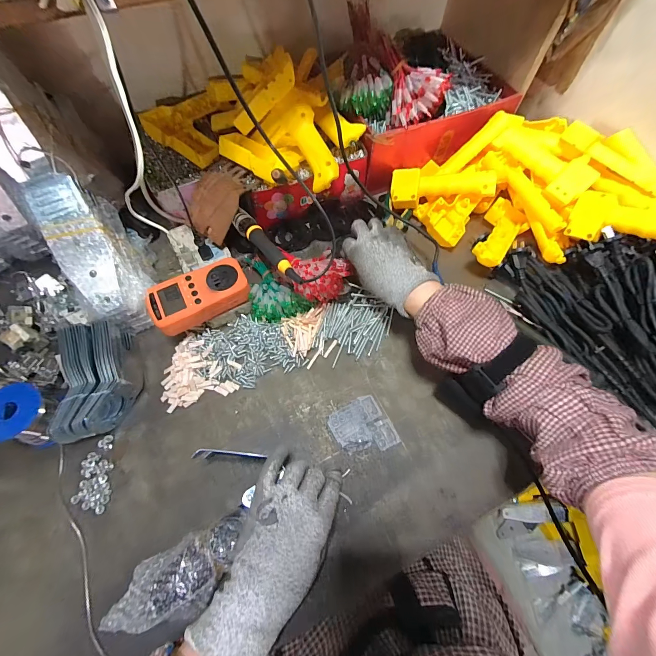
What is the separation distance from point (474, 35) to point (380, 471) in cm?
77.4

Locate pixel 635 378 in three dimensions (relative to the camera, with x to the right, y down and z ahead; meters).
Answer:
(0.407, 0.066, 0.404)

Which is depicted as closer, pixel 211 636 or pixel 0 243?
pixel 211 636

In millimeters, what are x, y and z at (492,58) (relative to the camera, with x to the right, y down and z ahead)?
(296, -484, 549)

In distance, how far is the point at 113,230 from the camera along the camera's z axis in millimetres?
420

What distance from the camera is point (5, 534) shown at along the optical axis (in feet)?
1.100

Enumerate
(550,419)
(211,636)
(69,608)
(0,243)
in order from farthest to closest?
(0,243) → (69,608) → (550,419) → (211,636)

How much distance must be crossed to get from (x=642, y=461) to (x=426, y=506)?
20.3 centimetres

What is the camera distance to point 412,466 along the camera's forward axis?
37.1 centimetres

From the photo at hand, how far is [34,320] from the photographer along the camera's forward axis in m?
0.422

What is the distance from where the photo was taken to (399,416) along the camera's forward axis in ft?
1.296

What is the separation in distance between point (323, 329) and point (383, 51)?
412mm

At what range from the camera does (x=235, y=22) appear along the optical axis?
1.661 feet

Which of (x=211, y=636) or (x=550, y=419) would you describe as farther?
(x=550, y=419)

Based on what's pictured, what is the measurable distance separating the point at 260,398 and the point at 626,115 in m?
0.715

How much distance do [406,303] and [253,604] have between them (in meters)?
0.327

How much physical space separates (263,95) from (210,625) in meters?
0.598

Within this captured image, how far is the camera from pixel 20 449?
366mm

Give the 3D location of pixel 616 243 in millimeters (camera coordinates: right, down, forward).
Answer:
(416, -122, 441)

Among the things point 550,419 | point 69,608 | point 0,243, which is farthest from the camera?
point 0,243

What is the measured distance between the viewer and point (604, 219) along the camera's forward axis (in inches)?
17.79

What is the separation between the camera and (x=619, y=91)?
47.7cm

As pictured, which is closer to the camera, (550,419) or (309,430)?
(550,419)
